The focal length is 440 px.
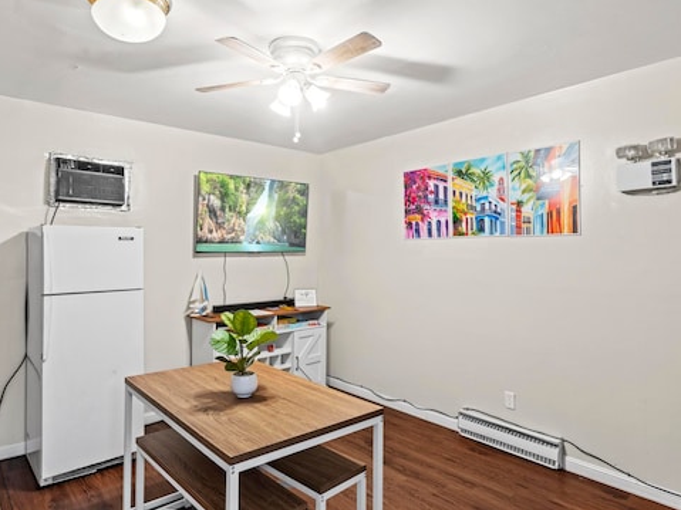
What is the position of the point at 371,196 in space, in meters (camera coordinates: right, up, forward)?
(0.29, 0.55, 4.24)

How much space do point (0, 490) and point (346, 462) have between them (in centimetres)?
213

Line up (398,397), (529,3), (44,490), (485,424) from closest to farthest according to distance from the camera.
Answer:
(529,3) → (44,490) → (485,424) → (398,397)

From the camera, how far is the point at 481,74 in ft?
8.77

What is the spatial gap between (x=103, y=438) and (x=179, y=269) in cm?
142

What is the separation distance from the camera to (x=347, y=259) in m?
4.48

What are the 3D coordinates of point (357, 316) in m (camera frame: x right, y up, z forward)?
(0.16, -0.60, 4.39)

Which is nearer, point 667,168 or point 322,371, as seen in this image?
point 667,168

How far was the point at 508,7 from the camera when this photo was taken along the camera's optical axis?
6.41ft

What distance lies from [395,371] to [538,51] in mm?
2709

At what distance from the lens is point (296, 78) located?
2.34 meters

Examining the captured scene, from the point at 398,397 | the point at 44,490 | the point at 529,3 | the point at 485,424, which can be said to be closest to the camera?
the point at 529,3

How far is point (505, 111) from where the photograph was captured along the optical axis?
10.7 feet

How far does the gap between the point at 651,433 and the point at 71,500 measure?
3292mm

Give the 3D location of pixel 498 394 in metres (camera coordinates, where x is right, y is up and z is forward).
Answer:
(1.13, -1.00, 3.33)

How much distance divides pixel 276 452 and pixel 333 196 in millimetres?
3341

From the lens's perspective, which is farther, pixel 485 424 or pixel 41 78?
pixel 485 424

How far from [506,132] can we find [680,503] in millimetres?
2401

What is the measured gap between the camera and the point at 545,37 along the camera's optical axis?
2.24 meters

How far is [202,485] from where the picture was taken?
1.82m

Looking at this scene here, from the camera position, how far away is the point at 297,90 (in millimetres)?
2168

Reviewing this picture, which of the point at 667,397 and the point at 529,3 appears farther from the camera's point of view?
the point at 667,397

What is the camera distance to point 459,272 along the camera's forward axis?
3.56 metres
